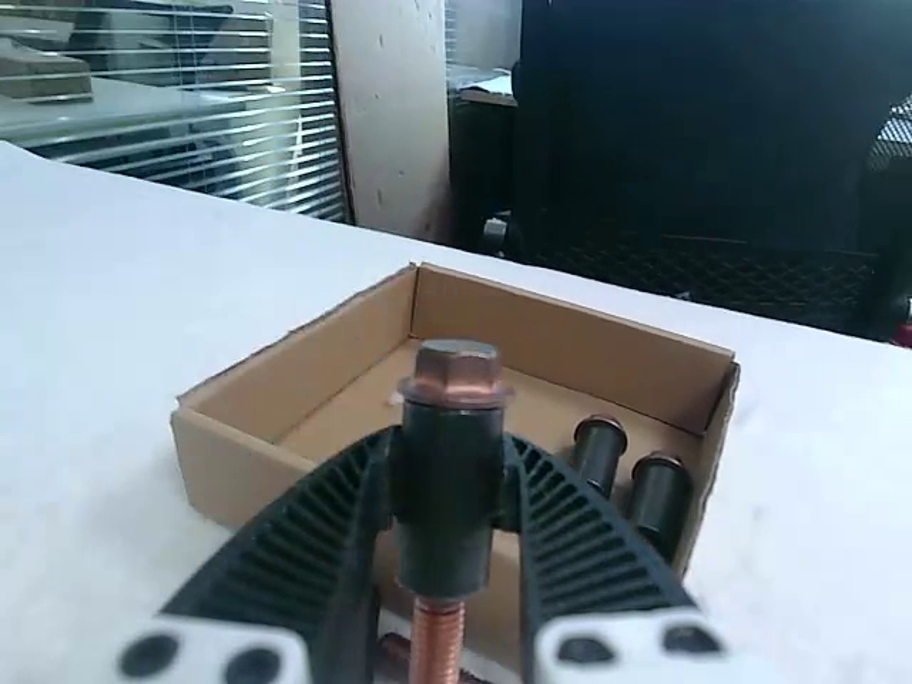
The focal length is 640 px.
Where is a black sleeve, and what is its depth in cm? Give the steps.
Position in the image: (445, 535)
Opposite edges: (391, 510), (497, 513)
Size in pixels = √((497 − 391)² + (513 − 510)²) = 106 px
Physical size ≈ 2.0 cm
Depth = focal length × physical size ÷ size in pixels = 640 × 2.0 ÷ 106 = 12.1 cm
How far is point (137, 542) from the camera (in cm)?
21.5
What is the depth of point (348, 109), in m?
0.96
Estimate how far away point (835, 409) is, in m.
0.32
